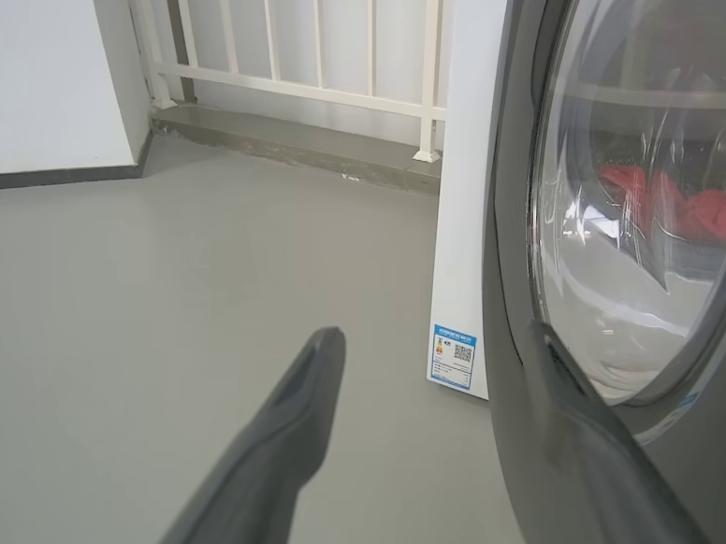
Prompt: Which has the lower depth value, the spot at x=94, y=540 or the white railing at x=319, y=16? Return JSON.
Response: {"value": "spot at x=94, y=540"}

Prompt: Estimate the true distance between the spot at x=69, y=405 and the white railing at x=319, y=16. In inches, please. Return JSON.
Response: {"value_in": 42.0}

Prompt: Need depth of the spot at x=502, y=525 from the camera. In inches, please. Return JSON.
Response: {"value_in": 20.7}

